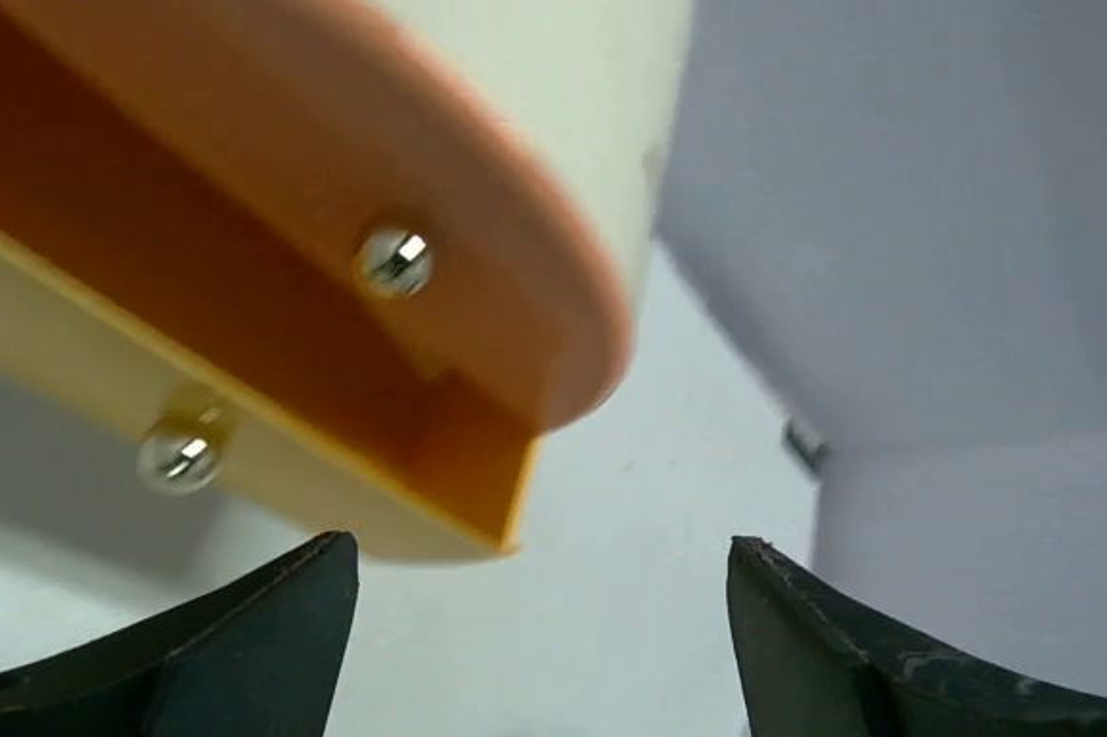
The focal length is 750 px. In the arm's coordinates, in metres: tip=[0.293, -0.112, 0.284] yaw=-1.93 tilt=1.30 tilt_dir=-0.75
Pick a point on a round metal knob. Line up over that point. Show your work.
Round metal knob: at (395, 263)
Where the gripper would land: (36, 589)
Gap right in the image: about 0.002 m
Gap up in the image: about 0.080 m
Image right, in the arm's axes = (cos(yaw), sin(yaw)) = (cos(-1.93), sin(-1.93)) = (-0.352, -0.936)
Image up, in the arm's axes = (-sin(yaw), cos(yaw)) = (0.936, -0.352)
Move = gap right * image right + gap up * image up = 0.002 * (-0.352, -0.936) + 0.080 * (0.936, -0.352) = (0.074, -0.030) m
Target = tip + move = (0.293, -0.112) + (0.074, -0.030) = (0.367, -0.142) m
Distance to move = sqrt(0.074^2 + (-0.030)^2) = 0.080 m
Lined up already (within 0.02 m)? 0.080 >= 0.02, so no
